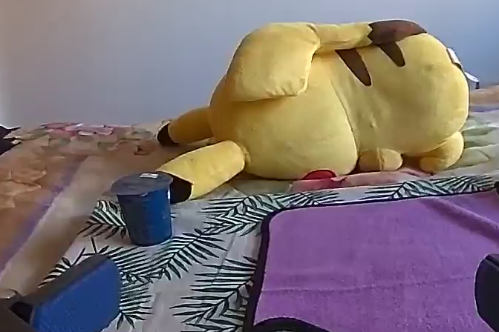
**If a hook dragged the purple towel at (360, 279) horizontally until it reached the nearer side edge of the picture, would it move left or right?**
right

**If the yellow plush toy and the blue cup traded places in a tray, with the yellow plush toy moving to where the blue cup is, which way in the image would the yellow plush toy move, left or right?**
left

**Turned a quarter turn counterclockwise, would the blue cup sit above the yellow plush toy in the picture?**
no

